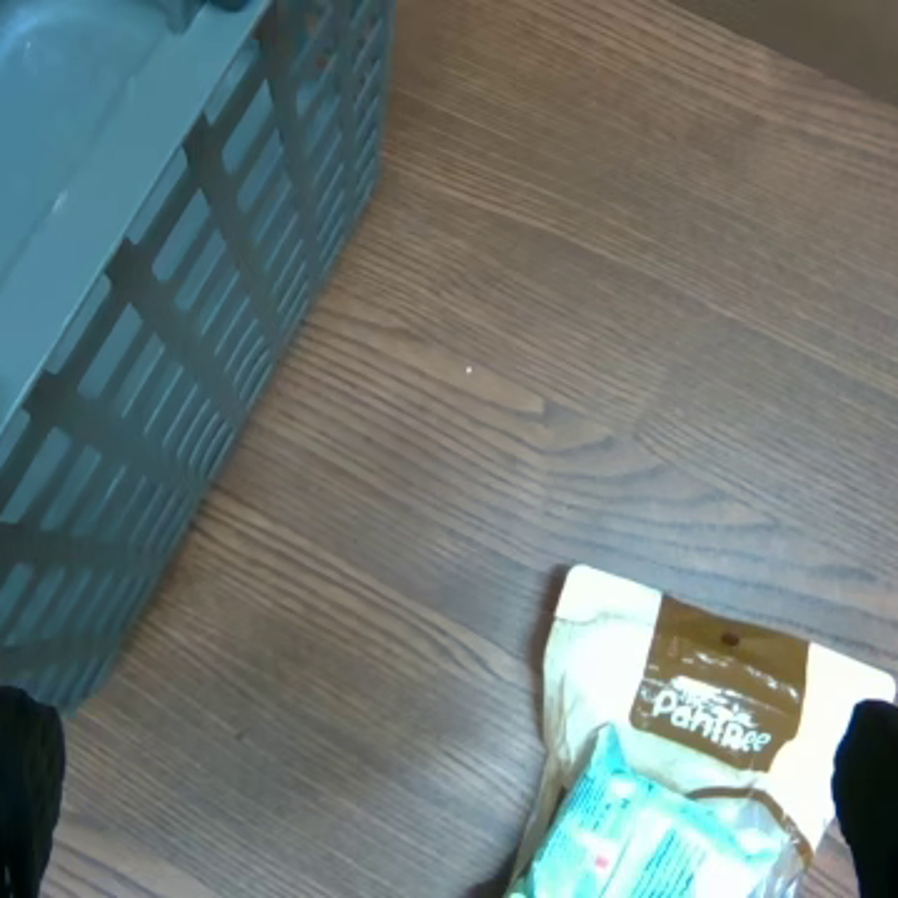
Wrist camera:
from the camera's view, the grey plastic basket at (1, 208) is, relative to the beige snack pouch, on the left.
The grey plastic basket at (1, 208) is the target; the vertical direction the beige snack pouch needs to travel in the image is up.
